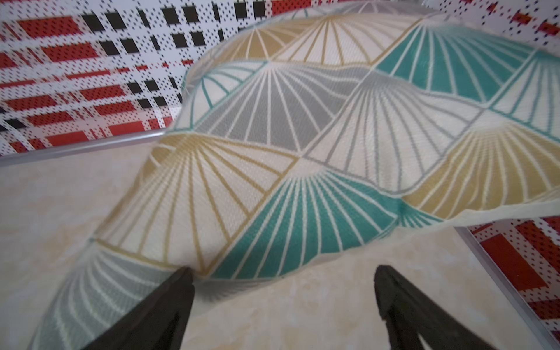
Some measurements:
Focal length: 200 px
(1) How far the fingers are from the patterned pillow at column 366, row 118 in mm? Tell me briefly.
Solution: 85 millimeters from the fingertips.
